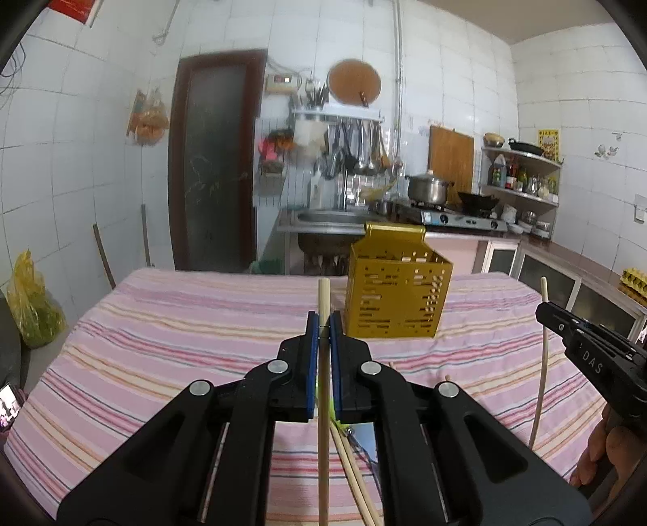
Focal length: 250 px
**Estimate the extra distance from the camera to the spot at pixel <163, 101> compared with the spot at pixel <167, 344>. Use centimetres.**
93.6 centimetres.

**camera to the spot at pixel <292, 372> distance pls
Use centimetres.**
7.3 centimetres.

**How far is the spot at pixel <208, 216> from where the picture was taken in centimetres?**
160.2 centimetres.

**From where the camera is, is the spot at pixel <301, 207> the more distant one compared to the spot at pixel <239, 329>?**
Yes.

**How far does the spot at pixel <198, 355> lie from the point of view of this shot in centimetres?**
29.5 centimetres.

